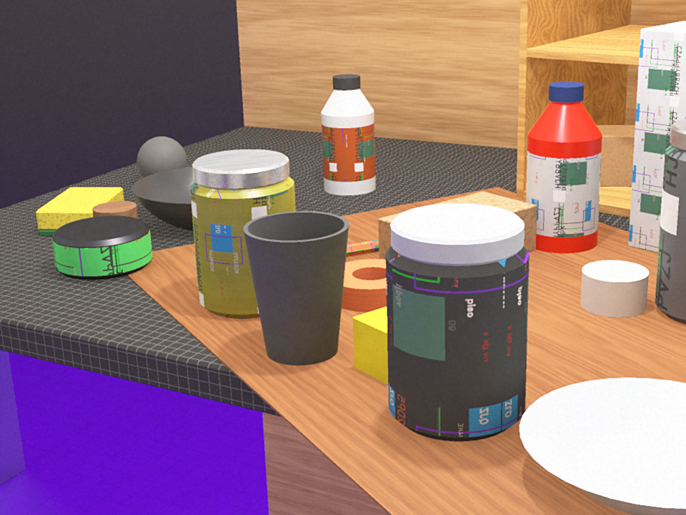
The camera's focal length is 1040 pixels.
### Please tell me the depth of the spot at (460, 459) as seen from the camera. Roughly is fine.
23 inches.

### Please tell me the depth of the can at (102, 247) as seen from the camera. Roughly is fine.
35 inches.

### Please tell me the depth of the ball at (160, 156) as seen from the camera. Roughly is fine.
46 inches.

### Please tell me the depth of the spot at (662, 126) as seen from the camera. Roughly is fine.
35 inches.

### Please tell me the depth of the jar at (223, 217) as seen from the camera. Roughly is fine.
30 inches.

### Please tell me the depth of the spot at (624, 472) as seen from the camera. Roughly is fine.
22 inches.

### Which is closer to the camera if you compare the spot at (373, 230) and the spot at (665, 212)?
It looks like the spot at (665, 212) is nearer.

